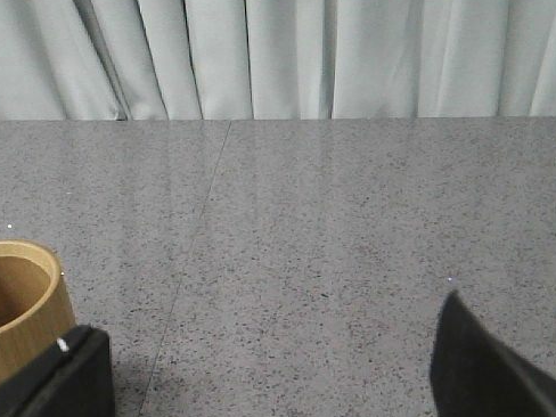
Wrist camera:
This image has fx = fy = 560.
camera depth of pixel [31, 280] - 31.8 centimetres
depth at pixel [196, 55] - 73.1 centimetres
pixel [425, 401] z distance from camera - 37.4 centimetres
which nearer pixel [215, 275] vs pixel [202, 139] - pixel [215, 275]
